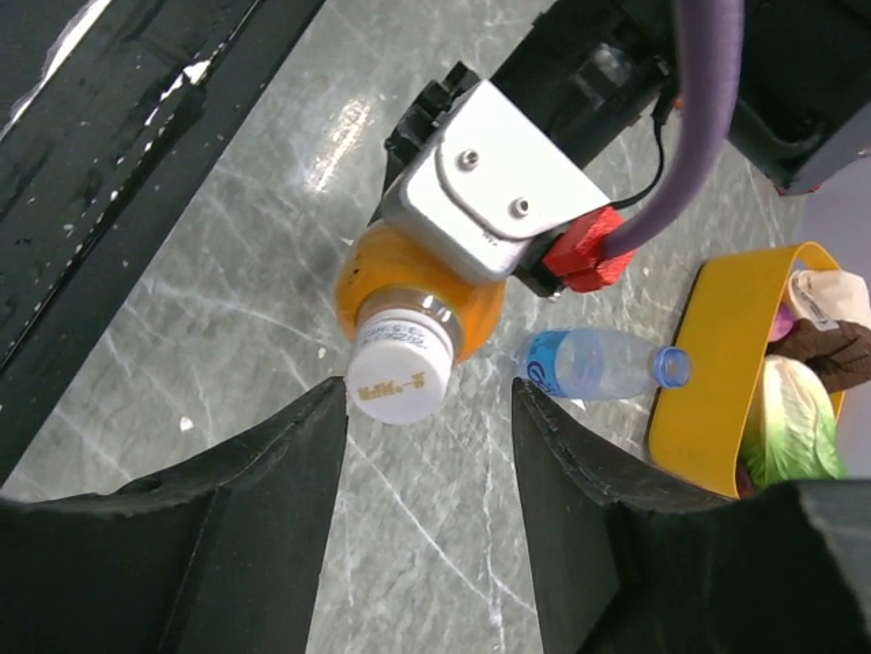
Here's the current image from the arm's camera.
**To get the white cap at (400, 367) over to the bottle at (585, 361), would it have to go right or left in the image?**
Right.

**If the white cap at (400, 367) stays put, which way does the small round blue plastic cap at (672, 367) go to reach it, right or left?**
Left.

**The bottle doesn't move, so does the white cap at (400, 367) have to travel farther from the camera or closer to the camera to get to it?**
Farther.

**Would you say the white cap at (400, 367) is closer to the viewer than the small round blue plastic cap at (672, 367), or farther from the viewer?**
Closer.

